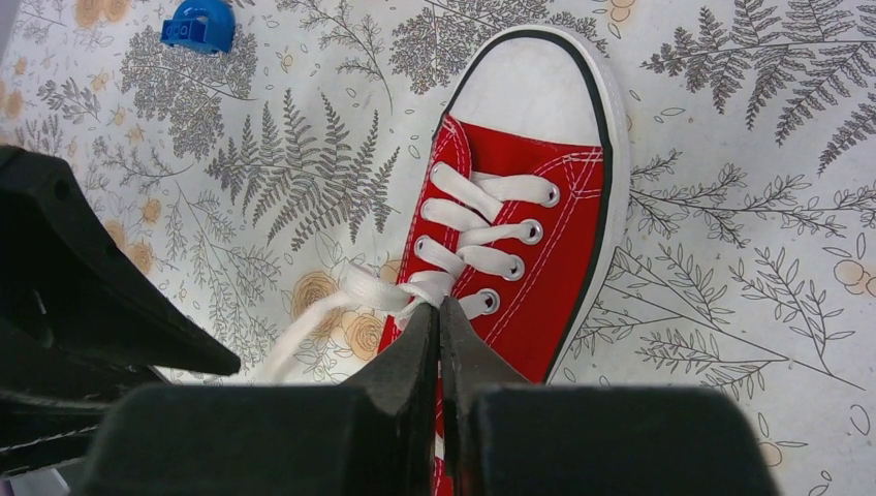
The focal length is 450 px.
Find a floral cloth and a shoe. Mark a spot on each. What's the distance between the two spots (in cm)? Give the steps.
Floral cloth: pixel (245, 154), depth ~ 30.2 cm
Shoe: pixel (515, 235), depth ~ 17.2 cm
Difference across the image ~ 17.3 cm
Depth difference = 30.2 - 17.2 = 13.0 cm
Total distance = sqrt(difference across the image**2 + depth difference**2) = sqrt(17.3**2 + 13.0**2) = 21.6 cm
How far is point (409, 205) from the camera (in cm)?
24.7
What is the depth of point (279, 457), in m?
0.031
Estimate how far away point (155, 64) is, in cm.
34.7
